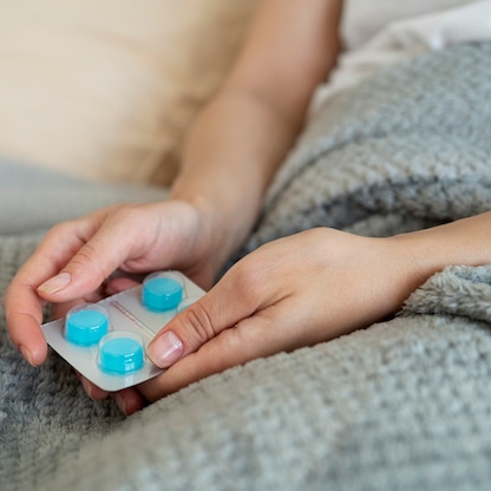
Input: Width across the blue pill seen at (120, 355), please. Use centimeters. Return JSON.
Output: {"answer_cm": 1.8}
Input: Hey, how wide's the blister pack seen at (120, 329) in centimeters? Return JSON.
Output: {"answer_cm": 4.2}
